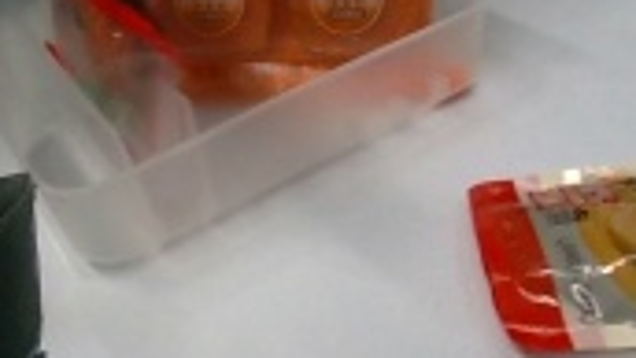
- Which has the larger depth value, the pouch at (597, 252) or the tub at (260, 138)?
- The tub
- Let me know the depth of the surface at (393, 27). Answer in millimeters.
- 398mm
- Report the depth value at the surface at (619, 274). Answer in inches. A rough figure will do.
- 11in
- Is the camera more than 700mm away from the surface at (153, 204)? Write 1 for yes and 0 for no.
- 0
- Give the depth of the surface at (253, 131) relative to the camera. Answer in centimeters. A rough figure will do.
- 33cm
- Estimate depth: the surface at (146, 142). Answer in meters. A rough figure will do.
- 0.33m
